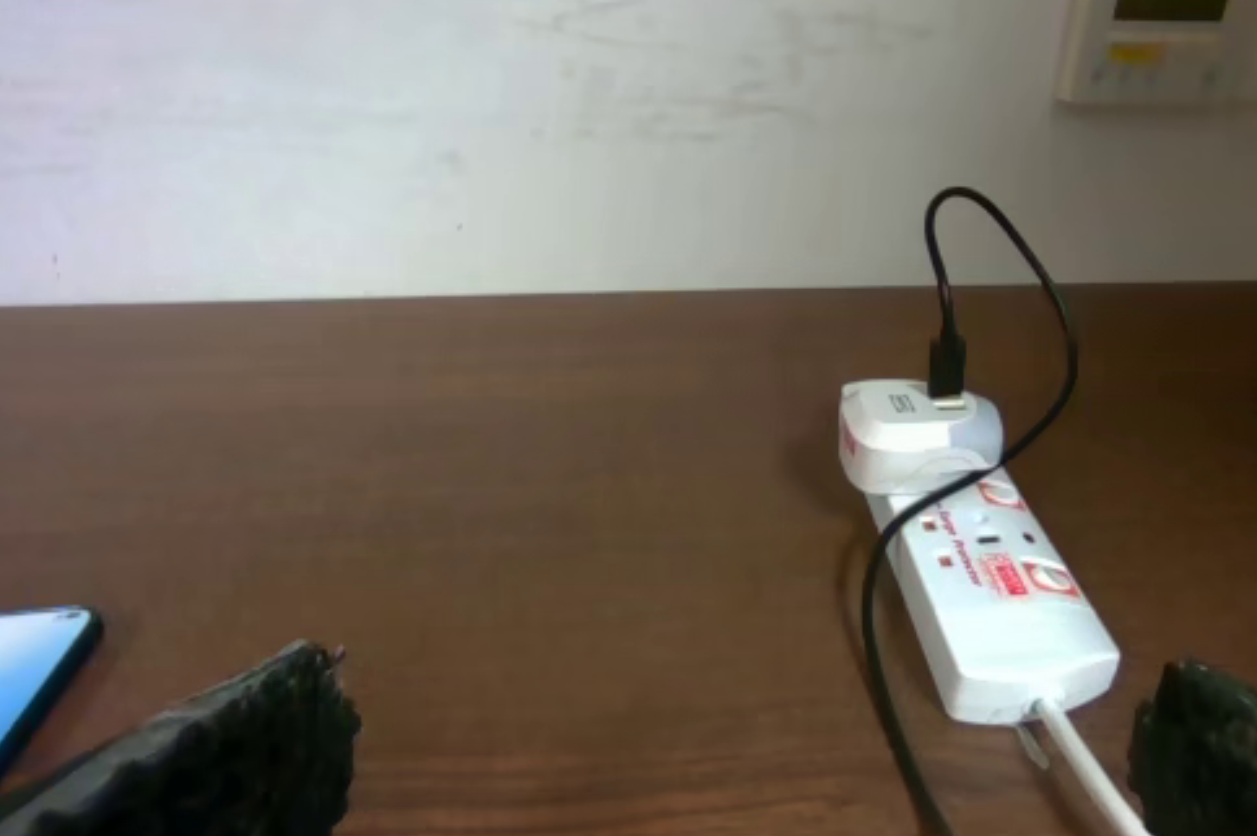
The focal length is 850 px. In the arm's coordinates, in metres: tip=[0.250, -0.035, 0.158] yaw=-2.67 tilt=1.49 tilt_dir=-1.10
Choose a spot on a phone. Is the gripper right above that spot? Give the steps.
Phone: pixel (6, 658)
Spot straight below the gripper: below the image
Gap right in the image ≈ -0.260 m
Gap up in the image ≈ 0.145 m
Image right, in the arm's axes = (cos(yaw), sin(yaw)) = (cos(-2.67), sin(-2.67)) = (-0.891, -0.454)
Image up, in the arm's axes = (-sin(yaw), cos(yaw)) = (0.454, -0.891)
Move = gap right × image right + gap up × image up = -0.260 × (-0.891, -0.454) + 0.145 × (0.454, -0.891) = (0.297, -0.011) m
New position = tip + move = (0.250, -0.035) + (0.297, -0.011) = (0.547, -0.046) m
Distance to move = √(0.297² + (-0.011)²) = 0.297 m
Lined up (within 0.02 m)? 0.297 ≥ 0.02, so no
